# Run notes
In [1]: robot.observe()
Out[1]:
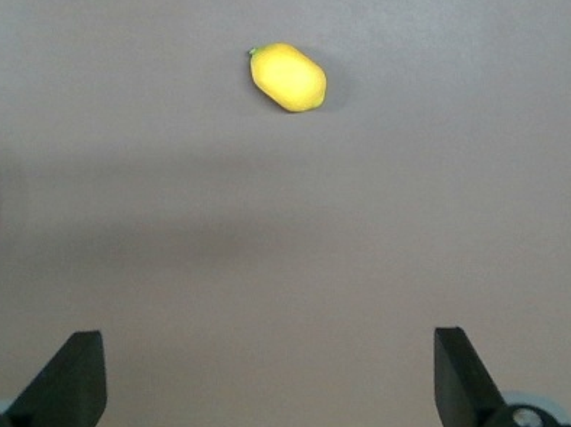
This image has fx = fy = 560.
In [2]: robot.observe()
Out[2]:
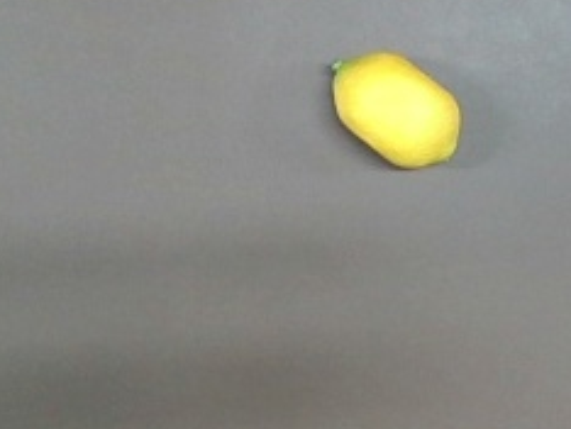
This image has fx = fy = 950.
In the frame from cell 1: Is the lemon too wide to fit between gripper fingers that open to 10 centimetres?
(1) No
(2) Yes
(1) No
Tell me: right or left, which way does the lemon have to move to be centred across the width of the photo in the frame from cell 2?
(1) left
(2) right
(1) left
